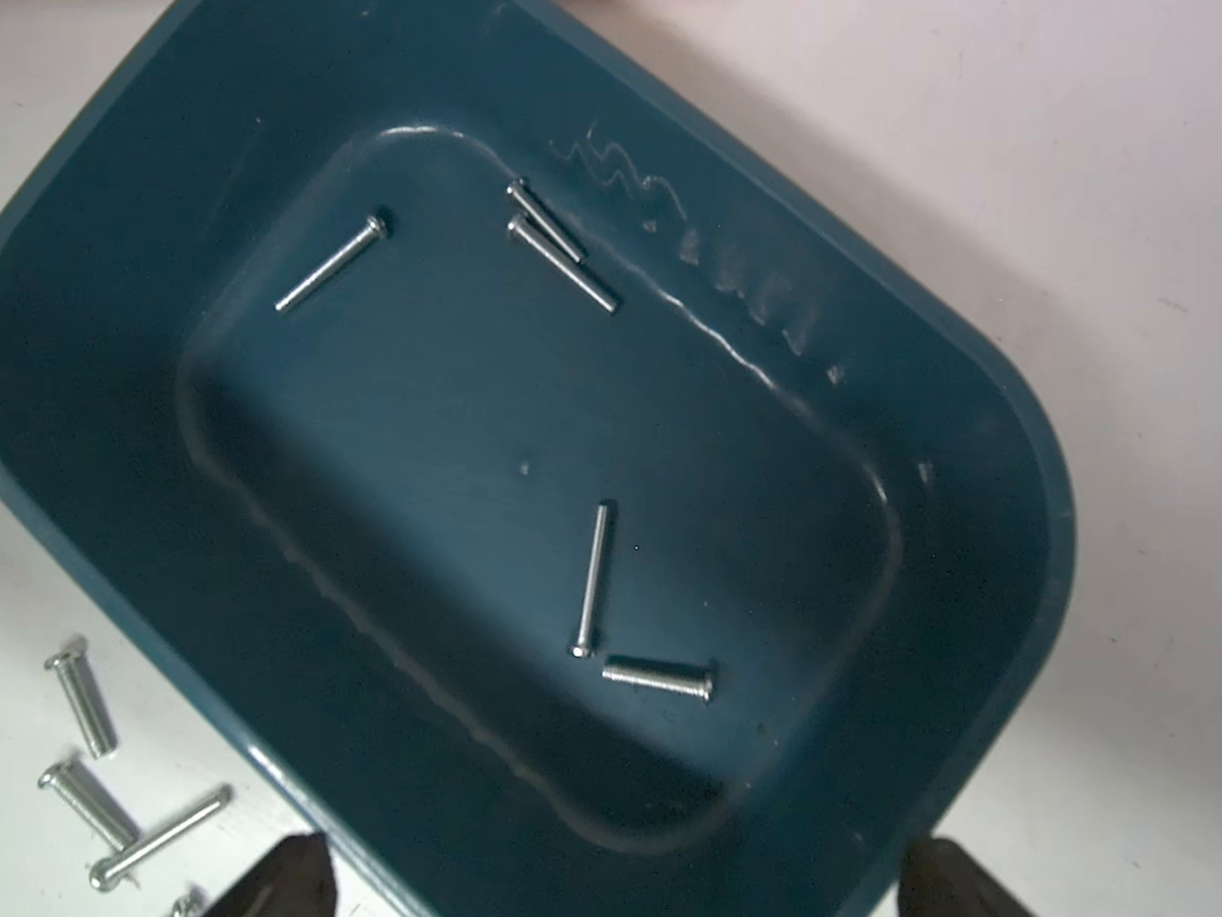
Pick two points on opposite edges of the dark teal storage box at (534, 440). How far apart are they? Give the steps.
Actual size ≈ 16.6 cm
Endpoints: (264, 775), (762, 159)
Apparent size = √((762 - 264)² + (775 - 159)²) = 792 px
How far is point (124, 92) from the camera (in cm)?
17.4
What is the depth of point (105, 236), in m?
0.186
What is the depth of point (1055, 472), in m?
0.142
